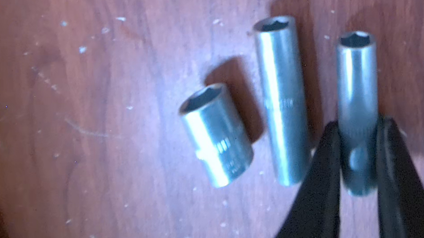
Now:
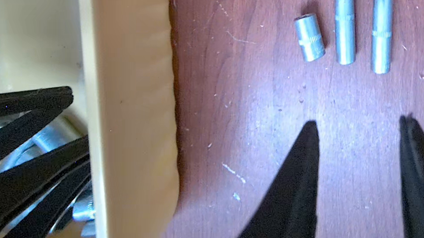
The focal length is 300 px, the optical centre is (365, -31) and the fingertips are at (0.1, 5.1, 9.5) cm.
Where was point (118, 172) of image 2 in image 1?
out of view
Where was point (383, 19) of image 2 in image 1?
[356, 103]
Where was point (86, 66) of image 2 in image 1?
out of view
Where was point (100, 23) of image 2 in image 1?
out of view
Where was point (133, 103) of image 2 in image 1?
out of view
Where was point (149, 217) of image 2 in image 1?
out of view
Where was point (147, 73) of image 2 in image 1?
out of view
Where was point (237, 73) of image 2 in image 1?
[100, 186]
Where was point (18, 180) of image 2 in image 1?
out of view
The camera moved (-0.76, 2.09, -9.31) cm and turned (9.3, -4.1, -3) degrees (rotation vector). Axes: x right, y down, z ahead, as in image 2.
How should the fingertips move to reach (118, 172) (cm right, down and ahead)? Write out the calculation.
In image 1: out of view, so can't triangulate
Depth ≈ 13.8 cm
Right of the camera ≈ -11.4 cm
Down from the camera ≈ 8.8 cm
Offset = (right, down, depth) − fingertips = (-11.4, 8.8, 13.8) − (0.1, 5.1, 9.5) = (-11.5, 3.7, 4.3) cm
Between the fingers? no
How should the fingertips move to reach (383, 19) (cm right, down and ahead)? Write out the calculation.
In image 1: (356, 103)
Lens distortion: small
Without the rotation = (356, 103) rotated by (-9.3, 4.1, 3) degrees = (369, 166)
Parallax in y = 166 − 19 = 147 px
Pixels from centre = 166 − (-31) = 197 px
Depth = (focal length × move down − pixels from centre × move ahead) ÷ parallax = (300 × 2.09 − 197 × (-9.31)) ÷ 147 = (627 − (-1834.07)) ÷ 147 = 2461.07 ÷ 147 = 16.7 cm
Right of the camera ≈ 1.0 cm
Down from the camera ≈ 2.6 cm
Offset = (right, down, depth) − fingertips = (1.0, 2.6, 16.7) − (0.1, 5.1, 9.5) = (0.9, -2.5, 7.2) cm
Between the fingers? no
